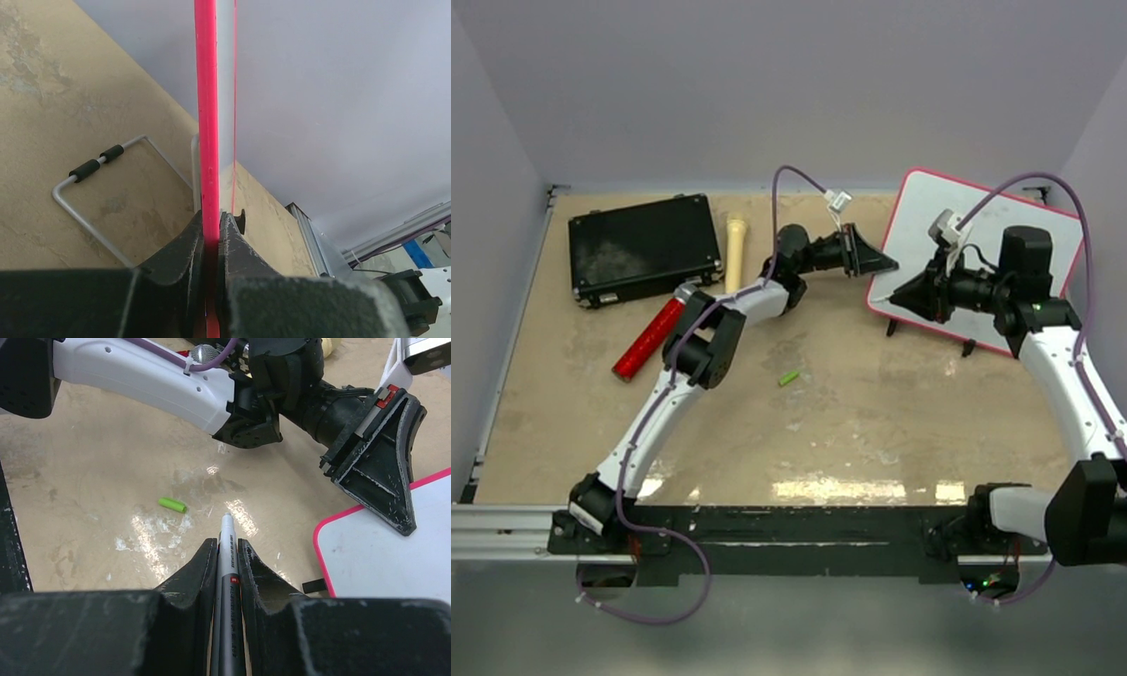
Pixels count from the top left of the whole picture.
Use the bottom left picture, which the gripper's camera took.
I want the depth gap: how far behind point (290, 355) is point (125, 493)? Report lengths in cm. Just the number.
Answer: 18.4
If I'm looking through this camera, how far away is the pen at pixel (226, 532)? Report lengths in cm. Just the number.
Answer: 14.9
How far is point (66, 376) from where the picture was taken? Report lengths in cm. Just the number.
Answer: 26.4
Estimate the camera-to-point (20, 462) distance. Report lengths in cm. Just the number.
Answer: 49.6
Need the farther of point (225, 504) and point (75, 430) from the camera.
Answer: point (75, 430)
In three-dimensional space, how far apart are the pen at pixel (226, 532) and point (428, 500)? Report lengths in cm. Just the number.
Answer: 20.3
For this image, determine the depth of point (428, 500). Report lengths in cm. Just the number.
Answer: 24.2
